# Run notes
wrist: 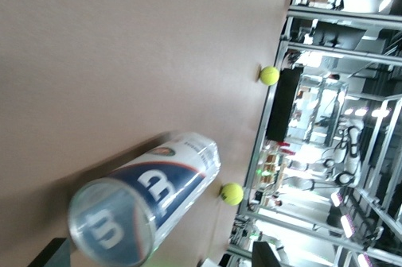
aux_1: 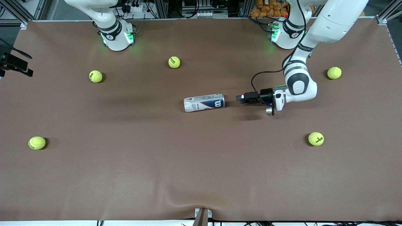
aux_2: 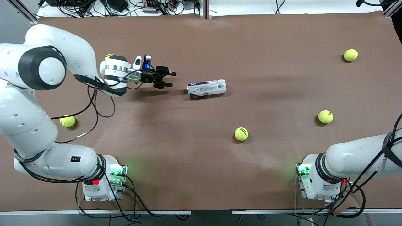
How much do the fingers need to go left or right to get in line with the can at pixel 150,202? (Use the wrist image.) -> left: 1.3 centimetres
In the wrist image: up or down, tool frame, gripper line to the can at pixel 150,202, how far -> up: 0.9 centimetres
